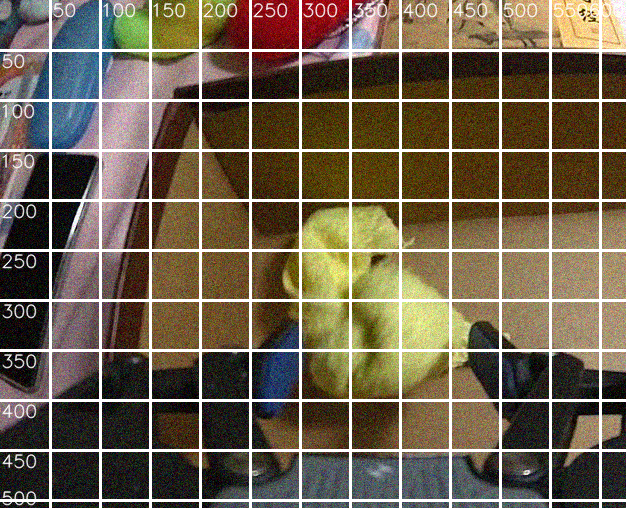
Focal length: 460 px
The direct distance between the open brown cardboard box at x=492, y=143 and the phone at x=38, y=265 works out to 29.1 centimeters.
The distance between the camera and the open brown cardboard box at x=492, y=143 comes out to 17.2 centimeters.
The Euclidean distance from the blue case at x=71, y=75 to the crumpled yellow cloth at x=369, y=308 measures 30.6 centimeters.
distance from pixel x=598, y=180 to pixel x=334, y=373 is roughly 15.5 centimeters
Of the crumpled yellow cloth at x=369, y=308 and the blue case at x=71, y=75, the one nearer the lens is the crumpled yellow cloth.
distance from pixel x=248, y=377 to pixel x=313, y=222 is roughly 10.5 centimeters
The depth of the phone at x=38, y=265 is 27.8 centimeters.
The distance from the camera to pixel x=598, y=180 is 19.0 centimeters.
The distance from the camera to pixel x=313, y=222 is 20.3 centimeters.
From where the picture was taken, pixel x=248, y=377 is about 10.9 centimeters away.
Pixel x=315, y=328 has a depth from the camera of 17.9 centimeters.
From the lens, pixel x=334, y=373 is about 17.0 centimeters away.
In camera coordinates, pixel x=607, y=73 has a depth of 13.3 centimeters.
